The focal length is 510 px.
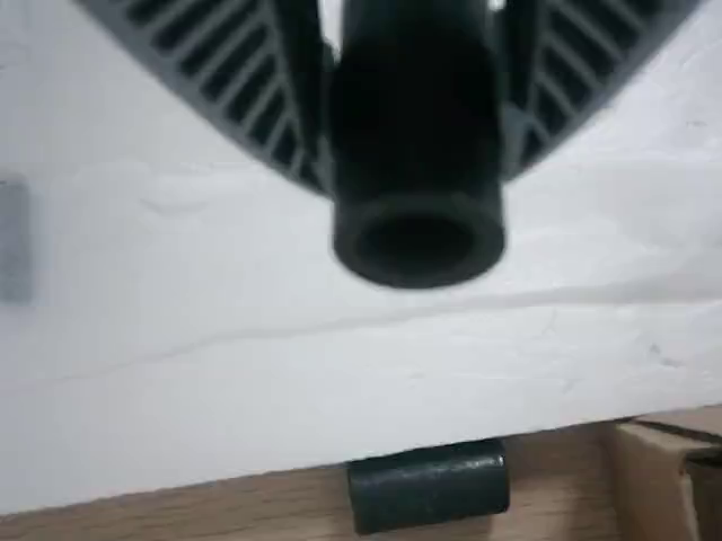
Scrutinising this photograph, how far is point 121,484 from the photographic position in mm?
278

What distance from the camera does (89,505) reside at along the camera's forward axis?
285mm

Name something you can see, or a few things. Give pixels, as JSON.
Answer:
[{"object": "spare sleeve", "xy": [428, 488]}, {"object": "black sleeve", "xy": [417, 135]}]

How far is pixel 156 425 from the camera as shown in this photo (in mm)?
269
